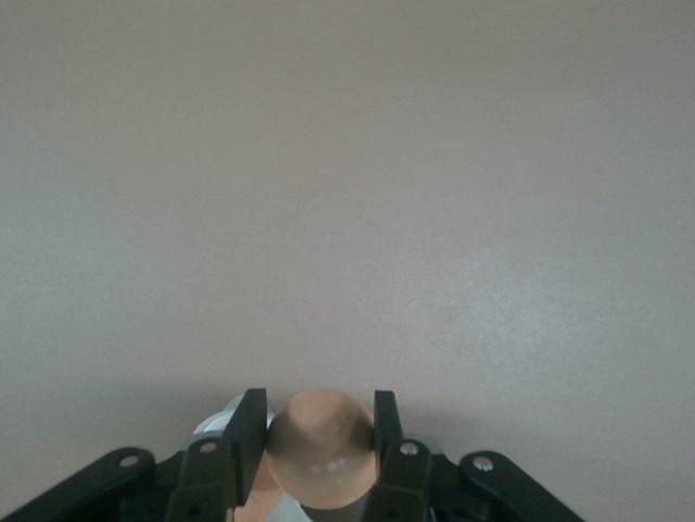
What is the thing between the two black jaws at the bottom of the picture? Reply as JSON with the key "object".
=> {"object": "smooth, rounded, egg-like tan object"}
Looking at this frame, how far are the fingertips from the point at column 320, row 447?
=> roughly 2.2 centimeters
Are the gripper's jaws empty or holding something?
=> The jaws are holding something between them.
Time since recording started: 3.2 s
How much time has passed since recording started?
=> 3.2 seconds have passed since recording started.
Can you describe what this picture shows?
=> A black gripper holds a smooth, rounded tan object in front of a plain greyish-beige surface, with some white and orange-tan shapes partly visible behind it.
